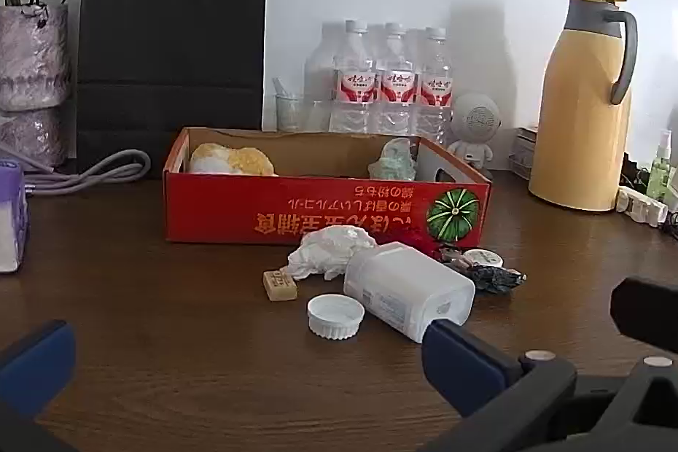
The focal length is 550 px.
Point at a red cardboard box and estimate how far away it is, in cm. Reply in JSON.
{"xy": [325, 204], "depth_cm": 51.3}
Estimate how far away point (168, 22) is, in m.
0.695
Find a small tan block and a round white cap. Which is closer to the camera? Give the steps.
Small tan block: at (278, 285), depth ≈ 42.7 cm
Round white cap: at (334, 316), depth ≈ 38.0 cm
Compare the depths: 38.0 < 42.7
Closer: round white cap
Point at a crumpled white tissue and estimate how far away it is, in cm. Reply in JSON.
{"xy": [328, 251], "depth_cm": 46.6}
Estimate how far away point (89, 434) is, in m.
0.273
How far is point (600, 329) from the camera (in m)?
0.387
